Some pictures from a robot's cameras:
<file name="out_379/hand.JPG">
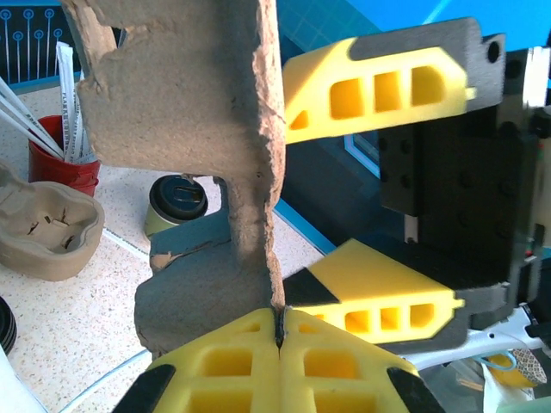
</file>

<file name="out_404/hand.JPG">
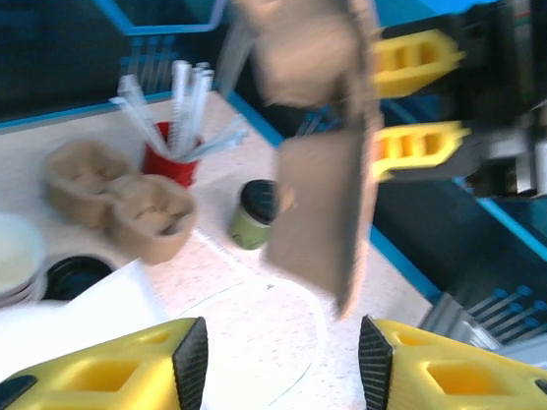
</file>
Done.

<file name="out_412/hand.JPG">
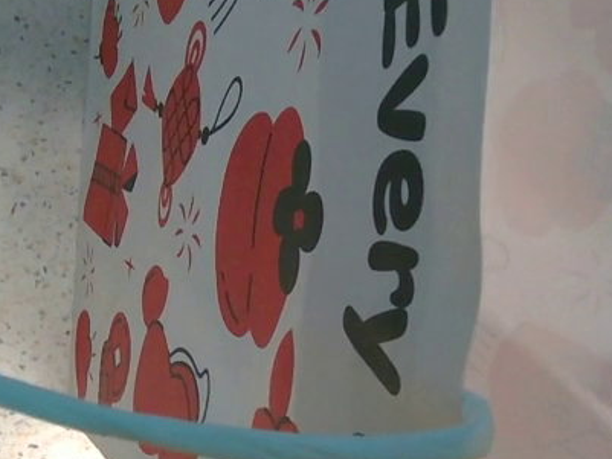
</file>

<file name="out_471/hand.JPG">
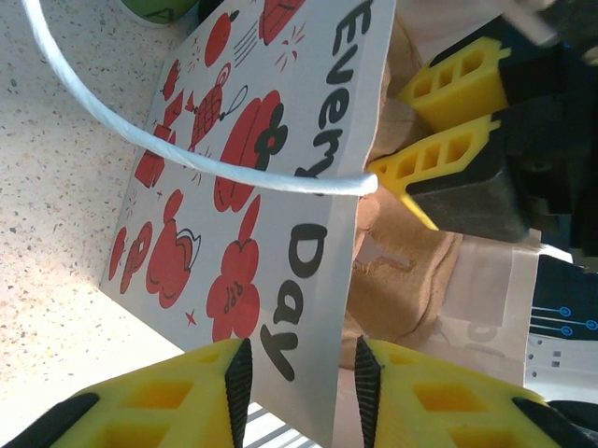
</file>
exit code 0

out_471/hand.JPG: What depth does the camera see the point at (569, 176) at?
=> Approx. 10.8 cm
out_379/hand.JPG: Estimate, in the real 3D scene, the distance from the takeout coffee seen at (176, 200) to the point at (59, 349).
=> Approx. 24.0 cm
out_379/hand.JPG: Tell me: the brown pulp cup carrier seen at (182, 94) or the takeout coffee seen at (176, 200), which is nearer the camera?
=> The brown pulp cup carrier
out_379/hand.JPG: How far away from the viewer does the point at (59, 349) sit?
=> Approx. 41.5 cm
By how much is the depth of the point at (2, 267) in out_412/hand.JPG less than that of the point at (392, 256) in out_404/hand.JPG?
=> 54.8 cm
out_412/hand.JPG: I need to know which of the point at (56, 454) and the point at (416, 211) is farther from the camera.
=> The point at (56, 454)
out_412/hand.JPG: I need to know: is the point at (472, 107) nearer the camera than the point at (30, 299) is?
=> Yep
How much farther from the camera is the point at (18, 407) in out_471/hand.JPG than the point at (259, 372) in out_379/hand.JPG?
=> 19.2 cm
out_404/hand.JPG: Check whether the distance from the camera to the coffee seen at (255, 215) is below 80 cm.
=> Yep
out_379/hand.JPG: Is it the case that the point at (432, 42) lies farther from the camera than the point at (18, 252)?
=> Nope
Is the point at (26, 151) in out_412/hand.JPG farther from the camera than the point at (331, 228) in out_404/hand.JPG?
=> Yep
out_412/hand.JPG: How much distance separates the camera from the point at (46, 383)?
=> Approx. 28.7 cm
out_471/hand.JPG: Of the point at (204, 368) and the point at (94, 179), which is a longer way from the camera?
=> The point at (94, 179)
